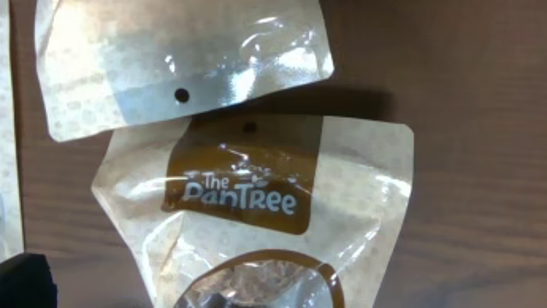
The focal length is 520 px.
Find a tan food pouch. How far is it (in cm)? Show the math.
Pixel: (252, 202)
Endpoints: (132, 250), (390, 250)
Apparent size = 390 - 132 = 258 px
Physical size ~ 11.8 cm
Depth = focal length * physical size / apparent size = 520 * 11.8 / 258 = 23.8 cm
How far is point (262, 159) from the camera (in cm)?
24.2
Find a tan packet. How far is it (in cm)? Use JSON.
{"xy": [183, 27], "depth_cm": 24.8}
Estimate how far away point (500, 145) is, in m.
0.282
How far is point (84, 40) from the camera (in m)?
0.255
